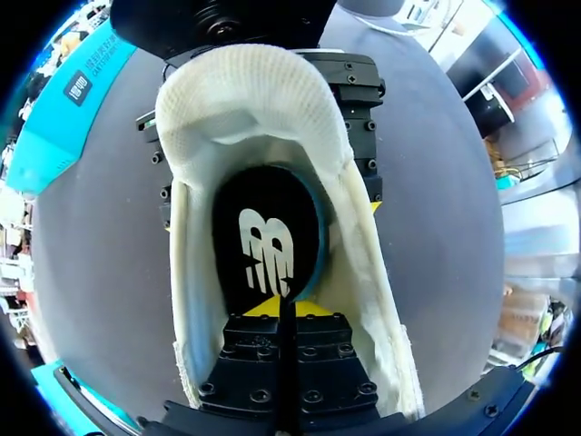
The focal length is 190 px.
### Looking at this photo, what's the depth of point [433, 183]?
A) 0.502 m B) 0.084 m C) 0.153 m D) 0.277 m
C

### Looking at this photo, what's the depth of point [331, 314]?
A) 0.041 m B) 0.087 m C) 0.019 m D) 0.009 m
B

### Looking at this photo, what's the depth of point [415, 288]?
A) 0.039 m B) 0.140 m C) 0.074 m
B

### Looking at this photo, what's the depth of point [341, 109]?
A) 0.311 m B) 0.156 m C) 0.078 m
C

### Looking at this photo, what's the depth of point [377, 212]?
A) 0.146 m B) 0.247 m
A

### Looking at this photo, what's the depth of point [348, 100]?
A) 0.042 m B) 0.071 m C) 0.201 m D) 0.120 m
B

